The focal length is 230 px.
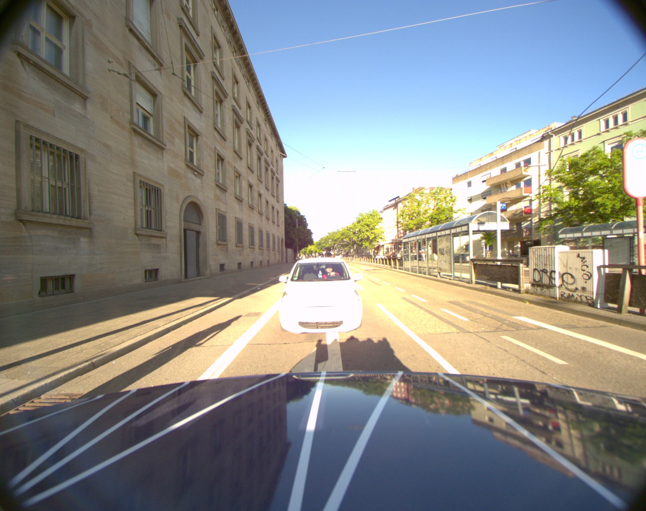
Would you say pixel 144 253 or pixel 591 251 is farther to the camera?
pixel 591 251

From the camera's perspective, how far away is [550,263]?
6.20m

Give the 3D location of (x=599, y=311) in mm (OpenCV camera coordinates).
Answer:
(6276, 1222, 5169)

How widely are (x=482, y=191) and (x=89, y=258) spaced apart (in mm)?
46117

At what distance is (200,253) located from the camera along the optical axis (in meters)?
14.0

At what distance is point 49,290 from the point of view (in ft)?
20.5

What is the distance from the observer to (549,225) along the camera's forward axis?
2827 centimetres

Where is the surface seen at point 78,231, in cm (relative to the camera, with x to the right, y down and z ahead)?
(-733, -80, 676)

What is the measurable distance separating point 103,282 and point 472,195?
1850 inches

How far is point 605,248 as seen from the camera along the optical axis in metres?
14.3

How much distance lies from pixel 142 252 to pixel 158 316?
454cm

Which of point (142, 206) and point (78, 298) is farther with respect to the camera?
point (142, 206)

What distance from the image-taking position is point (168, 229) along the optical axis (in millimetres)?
10832

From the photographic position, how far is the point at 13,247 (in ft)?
17.8

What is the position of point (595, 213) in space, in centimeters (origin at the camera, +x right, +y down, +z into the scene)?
(2478, -408, 2072)

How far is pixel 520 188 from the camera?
30076 millimetres

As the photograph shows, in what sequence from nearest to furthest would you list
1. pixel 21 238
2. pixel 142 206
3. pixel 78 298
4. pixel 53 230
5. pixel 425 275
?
1. pixel 21 238
2. pixel 53 230
3. pixel 78 298
4. pixel 142 206
5. pixel 425 275

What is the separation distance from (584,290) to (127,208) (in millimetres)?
14231

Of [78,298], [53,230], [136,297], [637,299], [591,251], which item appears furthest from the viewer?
[591,251]

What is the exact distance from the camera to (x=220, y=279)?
587 inches

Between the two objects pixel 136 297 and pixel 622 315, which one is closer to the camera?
pixel 622 315

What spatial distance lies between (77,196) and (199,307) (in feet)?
15.9

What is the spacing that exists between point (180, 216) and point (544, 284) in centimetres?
1470
